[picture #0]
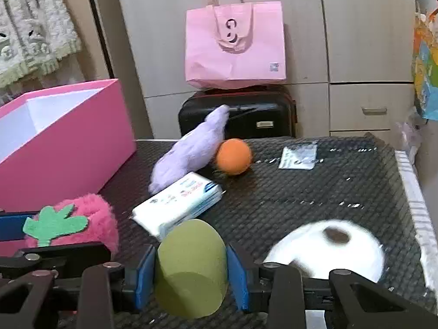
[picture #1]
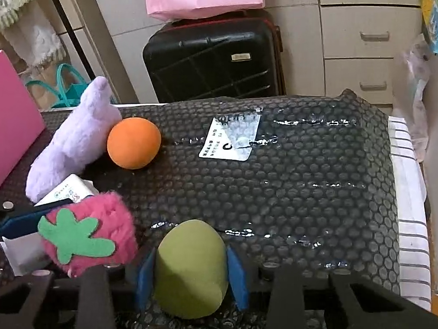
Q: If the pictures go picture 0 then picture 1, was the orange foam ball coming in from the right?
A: Yes
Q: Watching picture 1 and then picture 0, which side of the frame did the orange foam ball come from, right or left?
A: Left
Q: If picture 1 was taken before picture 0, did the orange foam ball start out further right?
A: No
